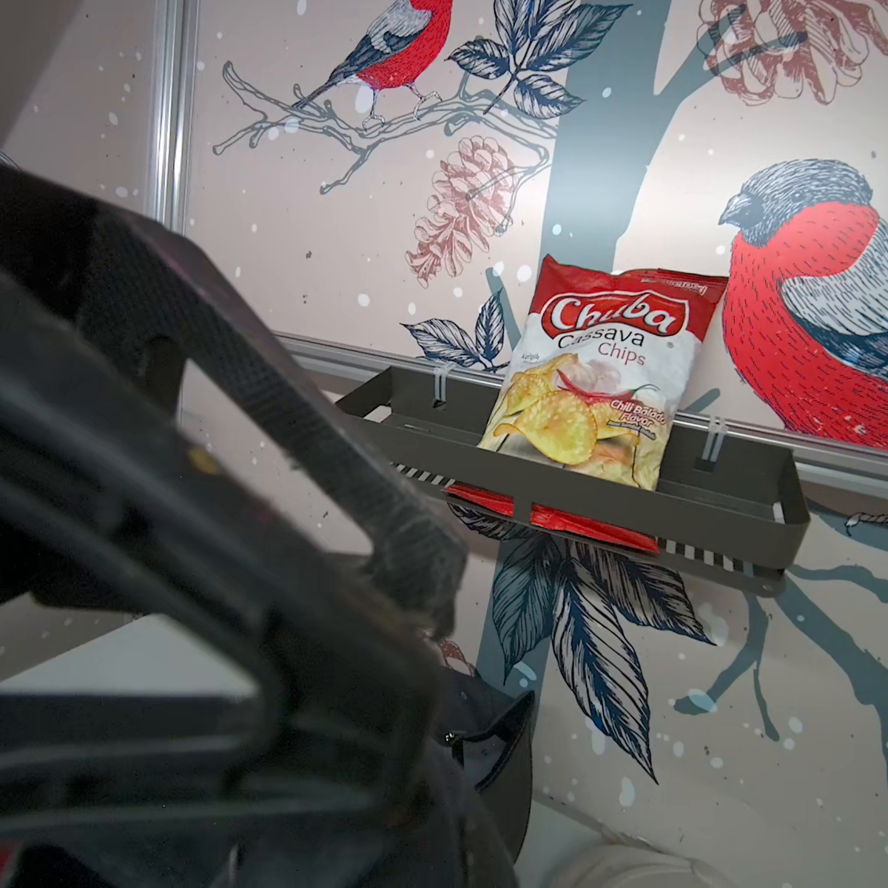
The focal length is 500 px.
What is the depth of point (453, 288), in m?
0.605
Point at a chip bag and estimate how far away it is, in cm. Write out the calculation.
Location: (613, 337)
Edge pixels: (523, 335), (684, 391)
Apparent size = sqrt((684 - 523)^2 + (391 - 335)^2) = 170 px
Real size ≈ 16.0 cm
Distance = focal length * real size / apparent size = 500 * 16.0 / 170 = 47.1 cm
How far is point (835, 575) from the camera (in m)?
0.494
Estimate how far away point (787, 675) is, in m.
0.518
